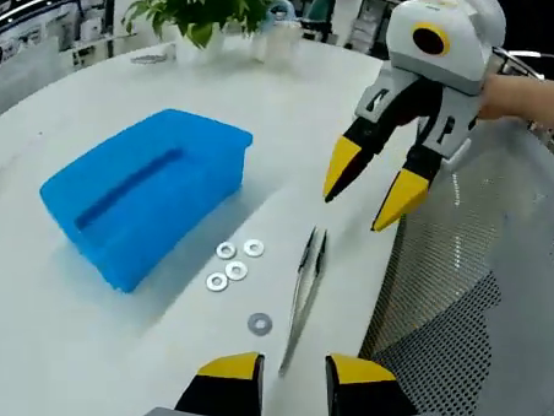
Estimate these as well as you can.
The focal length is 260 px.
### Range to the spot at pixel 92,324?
135 millimetres

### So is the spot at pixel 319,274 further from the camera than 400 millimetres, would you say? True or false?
false

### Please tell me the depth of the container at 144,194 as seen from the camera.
228 millimetres

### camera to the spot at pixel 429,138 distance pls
152 millimetres

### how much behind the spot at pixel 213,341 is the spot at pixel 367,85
528 millimetres

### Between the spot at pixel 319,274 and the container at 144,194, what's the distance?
178 millimetres

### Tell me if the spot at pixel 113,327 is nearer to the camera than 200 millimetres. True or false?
true

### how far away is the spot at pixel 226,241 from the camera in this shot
205 millimetres

